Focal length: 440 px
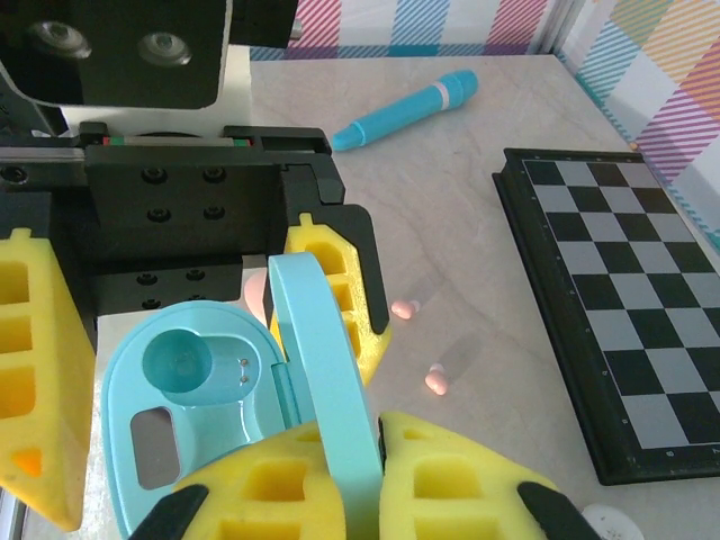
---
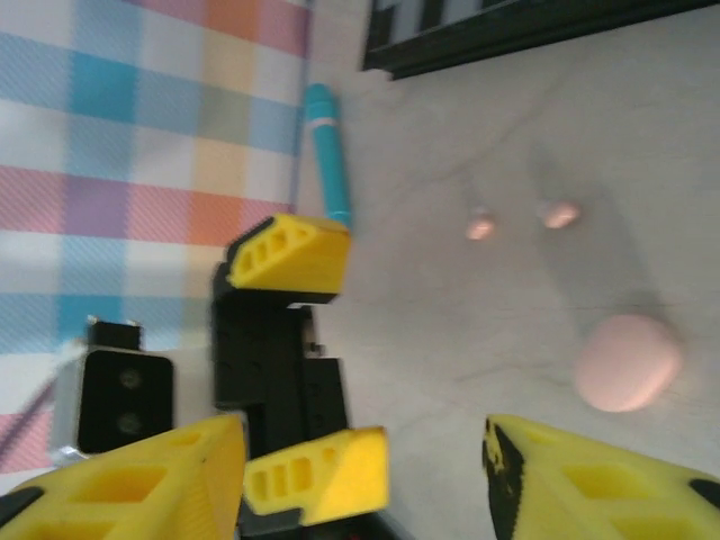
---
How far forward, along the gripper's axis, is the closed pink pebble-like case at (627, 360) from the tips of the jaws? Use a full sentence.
The approach depth from the fingertips to the closed pink pebble-like case at (627, 360) is about 14.6 centimeters.
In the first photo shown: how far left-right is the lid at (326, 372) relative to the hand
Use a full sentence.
I need to move sideways to line up with the lid at (326, 372), and the move is 0.6 centimeters to the left.
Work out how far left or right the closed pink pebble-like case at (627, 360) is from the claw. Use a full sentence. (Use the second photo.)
Taken left-right from the claw, the closed pink pebble-like case at (627, 360) is located 16.2 centimeters to the right.
